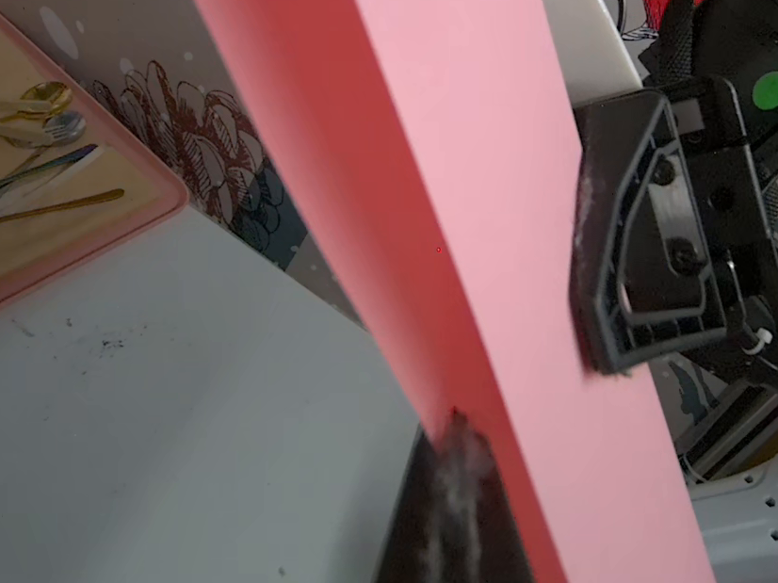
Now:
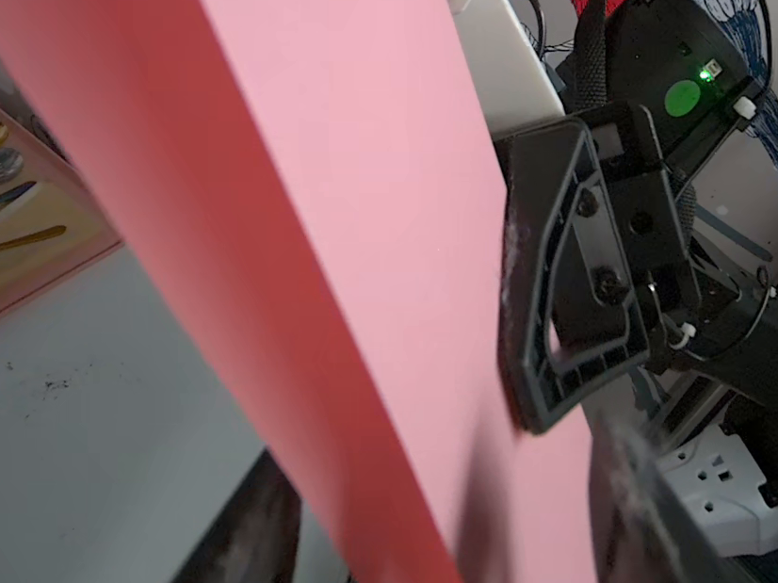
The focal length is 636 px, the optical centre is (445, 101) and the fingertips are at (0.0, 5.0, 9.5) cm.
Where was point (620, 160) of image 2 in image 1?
[700, 135]
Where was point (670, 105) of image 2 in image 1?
[757, 97]
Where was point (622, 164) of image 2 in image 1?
[702, 139]
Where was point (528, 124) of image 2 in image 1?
[607, 95]
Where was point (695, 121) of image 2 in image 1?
out of view
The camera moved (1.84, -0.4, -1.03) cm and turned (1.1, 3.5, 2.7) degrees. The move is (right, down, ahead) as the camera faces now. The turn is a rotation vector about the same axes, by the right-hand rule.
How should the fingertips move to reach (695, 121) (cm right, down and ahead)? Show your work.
Match in image 1: out of view, so can't triangulate
Depth by eye ≈ 27.0 cm
Right of the camera = (x - centre x) * depth / focal length = (695 - 445) * 27.0 / 636 = 10.6 cm
Down from the camera = (y - centre y) * depth / focal length = (121 - 101) * 27.0 / 636 = 0.8 cm
From the fingertips = (right, down, depth) - fingertips = (10.6, 0.8, 27.0) - (0.0, 5.0, 9.5) = (10.6, -4.2, 17.5) cm
If I closed now, would that point be between the fingertips? no
